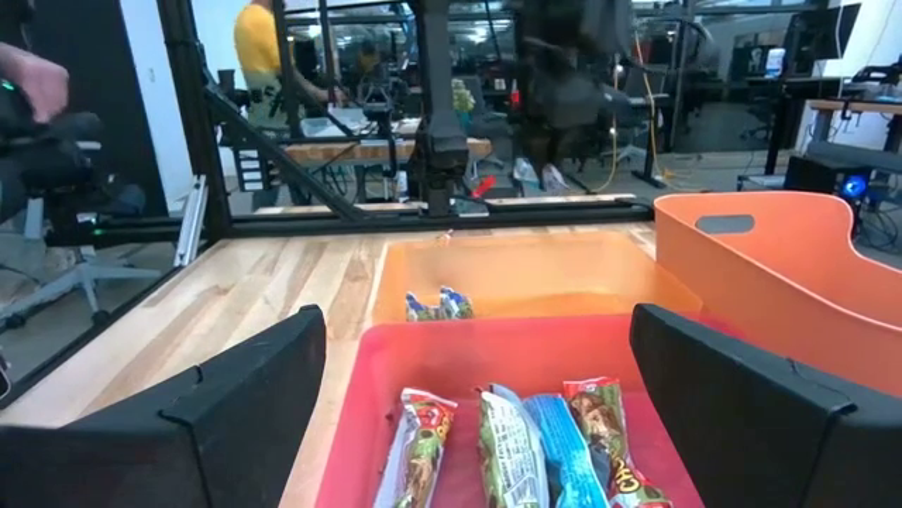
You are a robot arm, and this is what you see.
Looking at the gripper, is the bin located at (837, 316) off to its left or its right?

right

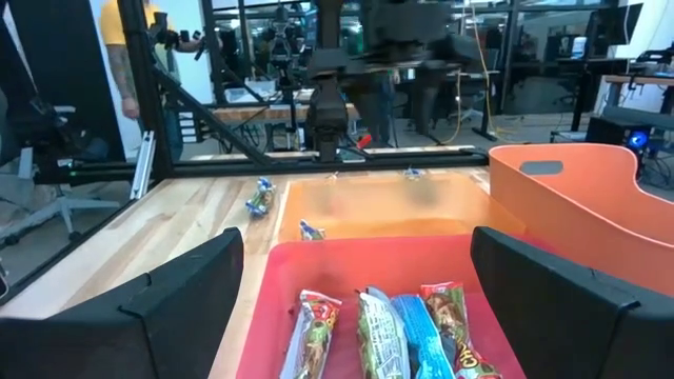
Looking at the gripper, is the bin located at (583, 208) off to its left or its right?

right

